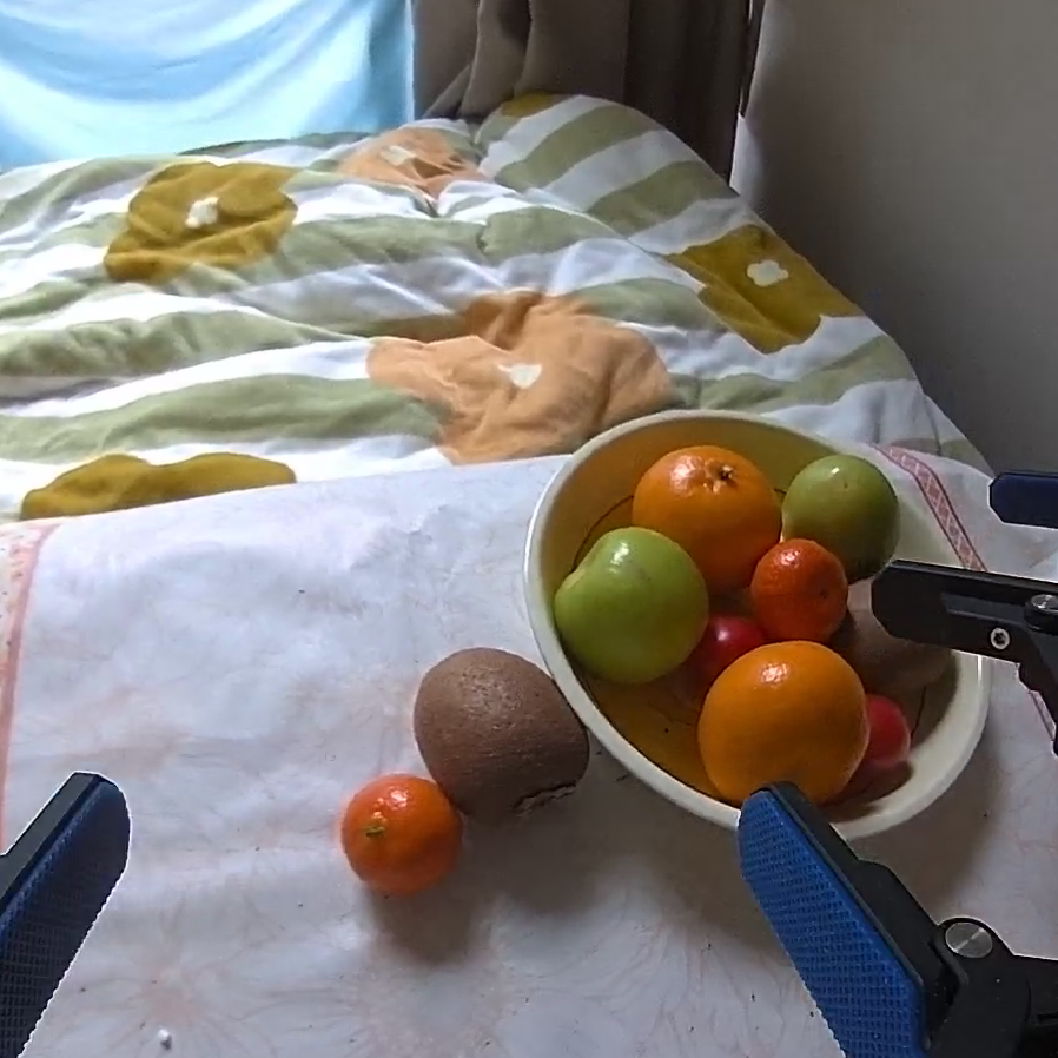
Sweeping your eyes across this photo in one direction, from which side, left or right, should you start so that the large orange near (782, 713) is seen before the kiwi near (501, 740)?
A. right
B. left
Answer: A. right
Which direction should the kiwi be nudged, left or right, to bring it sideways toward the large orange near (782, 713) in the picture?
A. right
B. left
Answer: A. right
